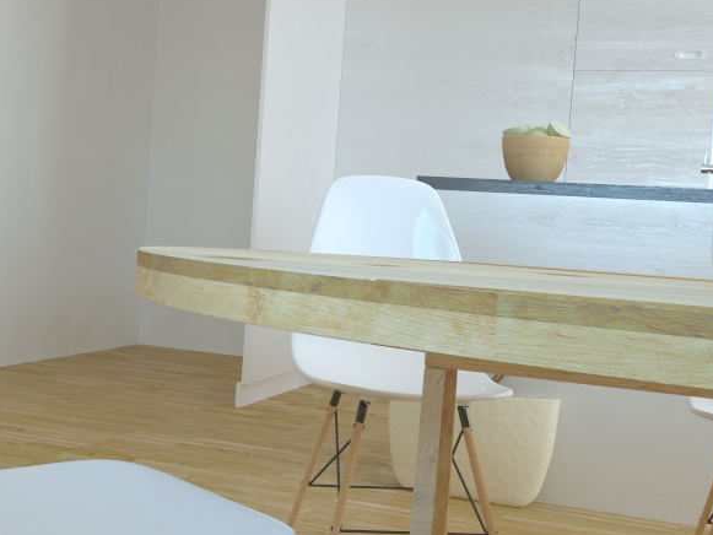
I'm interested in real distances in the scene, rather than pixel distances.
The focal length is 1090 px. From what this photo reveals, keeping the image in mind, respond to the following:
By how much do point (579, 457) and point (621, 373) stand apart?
236cm

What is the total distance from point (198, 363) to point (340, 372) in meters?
3.48

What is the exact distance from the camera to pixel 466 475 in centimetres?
321

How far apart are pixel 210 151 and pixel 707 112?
2715 millimetres

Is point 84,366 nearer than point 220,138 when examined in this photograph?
Yes

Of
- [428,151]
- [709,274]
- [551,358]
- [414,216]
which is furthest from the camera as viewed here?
[428,151]

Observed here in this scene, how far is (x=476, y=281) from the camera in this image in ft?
4.01

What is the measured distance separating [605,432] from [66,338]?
10.7 feet

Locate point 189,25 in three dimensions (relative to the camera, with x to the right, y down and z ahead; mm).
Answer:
(-968, -1407, 6251)

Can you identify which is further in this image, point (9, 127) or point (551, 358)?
point (9, 127)

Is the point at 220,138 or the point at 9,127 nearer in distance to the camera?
the point at 9,127

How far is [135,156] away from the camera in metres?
6.17

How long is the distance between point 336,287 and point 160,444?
263cm

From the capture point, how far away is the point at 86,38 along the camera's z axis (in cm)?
558

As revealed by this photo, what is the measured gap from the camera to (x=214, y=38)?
20.4 ft

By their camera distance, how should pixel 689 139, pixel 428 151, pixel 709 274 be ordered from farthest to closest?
pixel 428 151
pixel 689 139
pixel 709 274

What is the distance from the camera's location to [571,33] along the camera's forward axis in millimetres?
5024

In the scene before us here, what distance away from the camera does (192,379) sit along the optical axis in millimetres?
5147

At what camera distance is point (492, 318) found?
104cm

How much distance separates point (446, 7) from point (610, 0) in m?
0.74

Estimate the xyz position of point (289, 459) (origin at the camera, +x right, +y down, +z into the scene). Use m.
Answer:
(-0.22, 0.63, 3.58)

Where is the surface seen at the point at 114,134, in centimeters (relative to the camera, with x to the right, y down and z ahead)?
(-134, -74, 593)

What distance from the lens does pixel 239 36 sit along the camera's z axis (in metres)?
6.16
